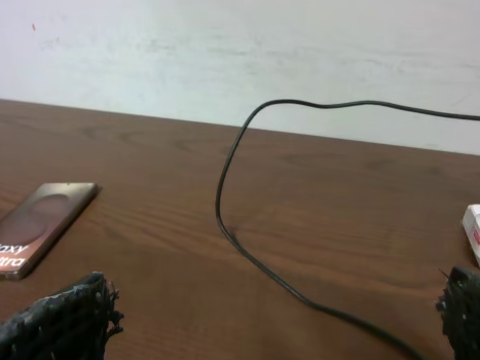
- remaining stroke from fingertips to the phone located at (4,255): 19.0 centimeters
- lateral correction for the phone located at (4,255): left
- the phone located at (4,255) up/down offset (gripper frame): 13.4 centimeters down
